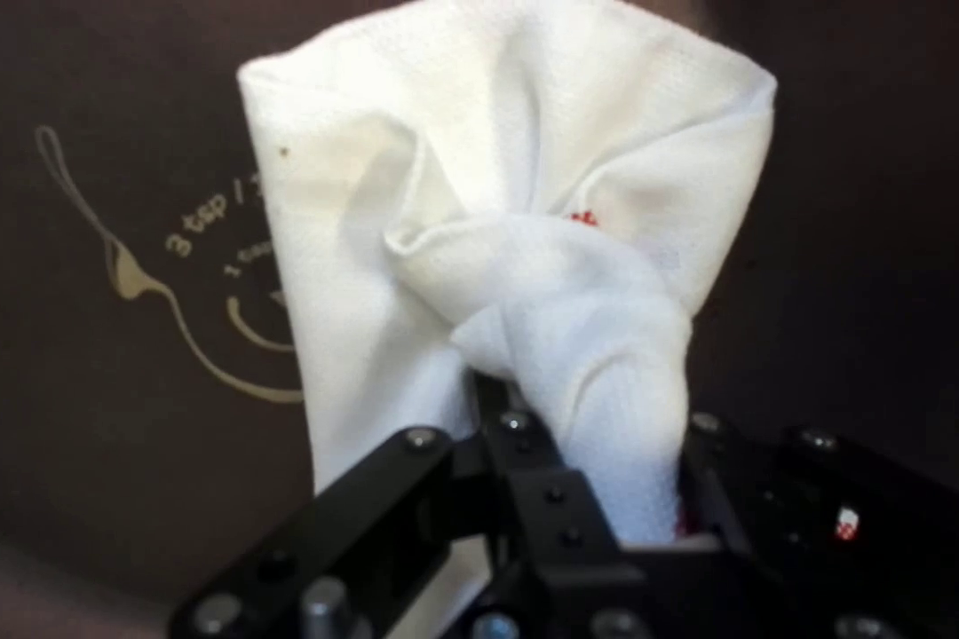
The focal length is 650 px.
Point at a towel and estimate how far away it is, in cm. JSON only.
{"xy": [511, 143], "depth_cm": 15.0}
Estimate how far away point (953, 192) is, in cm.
17.2
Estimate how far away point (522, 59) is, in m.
0.14
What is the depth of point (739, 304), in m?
0.18
